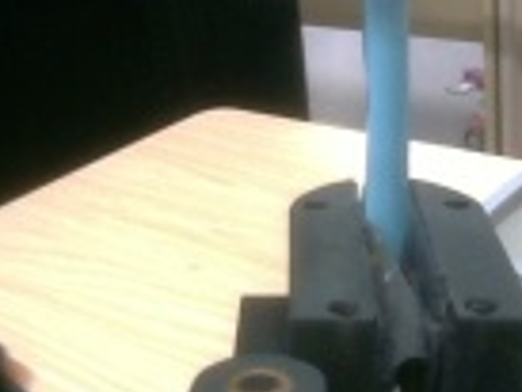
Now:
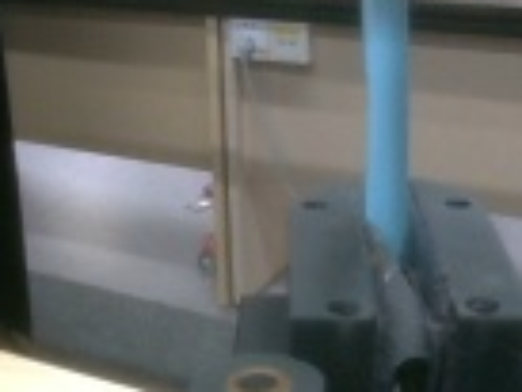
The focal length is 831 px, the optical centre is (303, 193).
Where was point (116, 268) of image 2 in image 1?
hidden
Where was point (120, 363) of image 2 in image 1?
hidden
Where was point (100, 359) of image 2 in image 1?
hidden
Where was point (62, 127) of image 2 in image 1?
[332, 7]
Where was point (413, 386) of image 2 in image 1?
on the gripper
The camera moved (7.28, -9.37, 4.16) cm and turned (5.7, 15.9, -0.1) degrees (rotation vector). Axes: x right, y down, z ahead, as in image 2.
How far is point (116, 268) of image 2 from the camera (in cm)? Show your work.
Same point in image 1: hidden, so can't triangulate
Depth by eye ≈ 204.1 cm
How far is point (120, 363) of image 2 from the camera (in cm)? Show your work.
Same point in image 1: hidden, so can't triangulate
Depth by eye ≈ 165.9 cm
